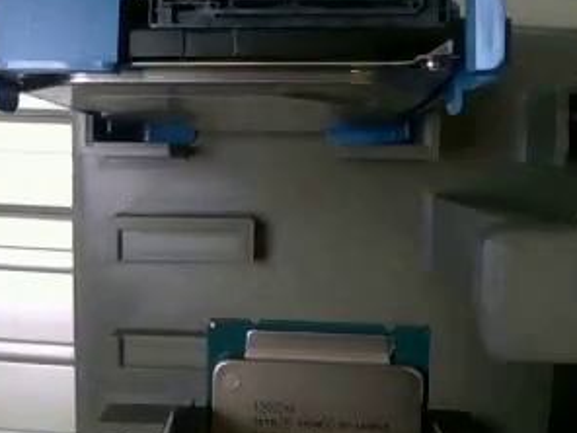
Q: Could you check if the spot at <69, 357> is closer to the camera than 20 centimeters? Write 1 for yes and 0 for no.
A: 0
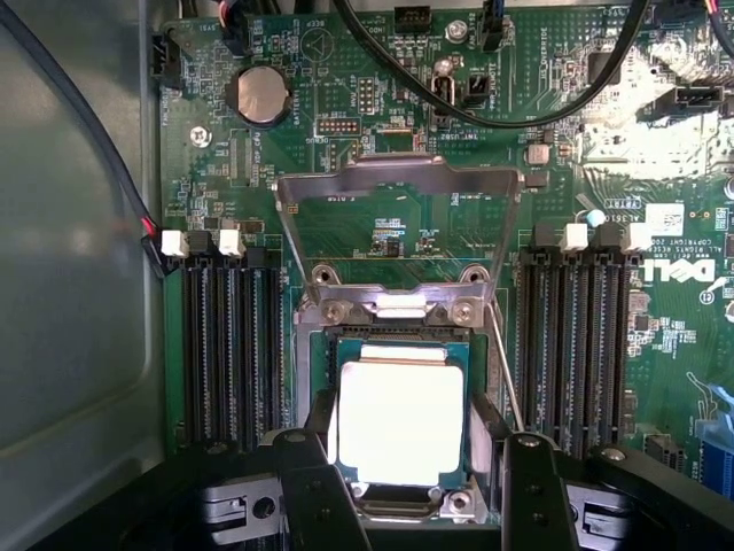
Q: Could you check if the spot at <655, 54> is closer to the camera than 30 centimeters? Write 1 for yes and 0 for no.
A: 1
